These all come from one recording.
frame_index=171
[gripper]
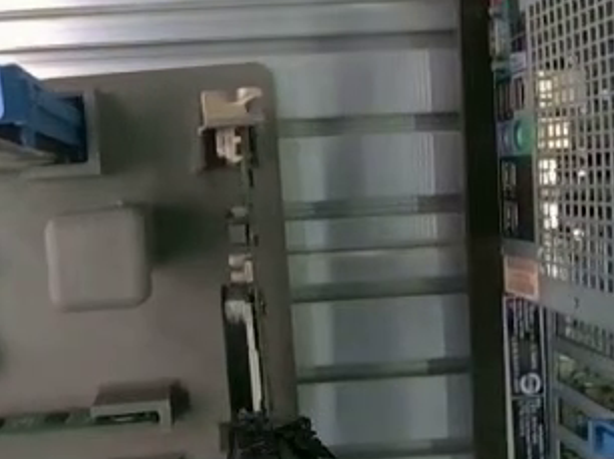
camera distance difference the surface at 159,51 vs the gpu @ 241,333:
7.2 centimeters
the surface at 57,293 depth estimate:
22.8 centimeters
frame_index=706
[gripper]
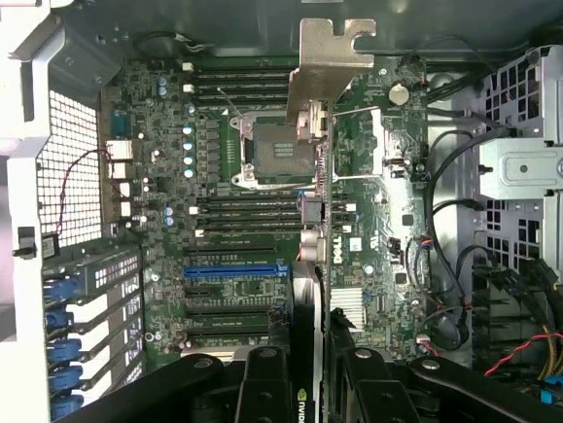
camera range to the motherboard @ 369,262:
37.7 centimeters
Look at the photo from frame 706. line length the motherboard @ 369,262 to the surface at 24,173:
29.1 centimeters
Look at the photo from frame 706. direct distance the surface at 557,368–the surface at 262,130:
32.1 centimeters
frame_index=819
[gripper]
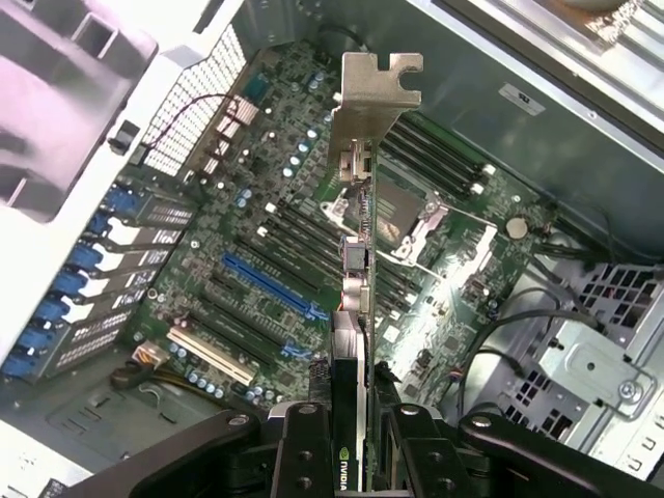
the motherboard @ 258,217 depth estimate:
37.2 centimeters
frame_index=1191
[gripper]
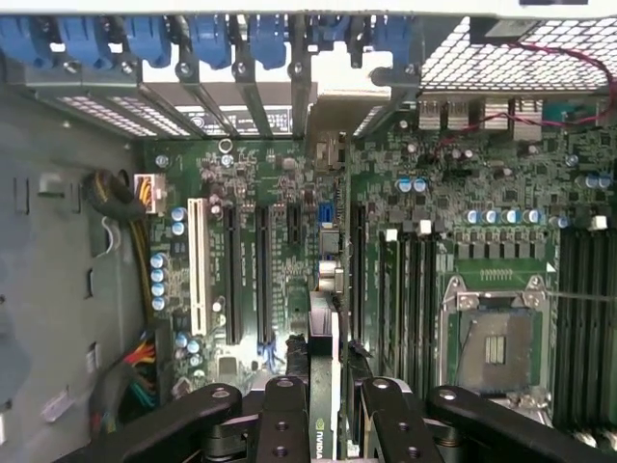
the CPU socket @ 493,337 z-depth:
25.6 centimeters
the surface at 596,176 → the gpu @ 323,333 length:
22.7 centimeters
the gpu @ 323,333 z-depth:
13.9 centimeters
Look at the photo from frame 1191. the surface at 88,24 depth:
11.9 centimeters
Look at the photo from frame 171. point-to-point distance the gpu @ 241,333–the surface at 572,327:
12.8 centimeters
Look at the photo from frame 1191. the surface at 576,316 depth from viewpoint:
25.5 centimeters
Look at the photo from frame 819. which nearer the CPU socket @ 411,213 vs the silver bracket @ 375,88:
The silver bracket
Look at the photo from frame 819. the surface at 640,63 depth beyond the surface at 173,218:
7.9 centimeters
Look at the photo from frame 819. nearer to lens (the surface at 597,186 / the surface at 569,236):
The surface at 597,186
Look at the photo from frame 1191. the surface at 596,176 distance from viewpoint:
24.7 centimeters
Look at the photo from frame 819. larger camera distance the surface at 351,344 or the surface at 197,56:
The surface at 197,56
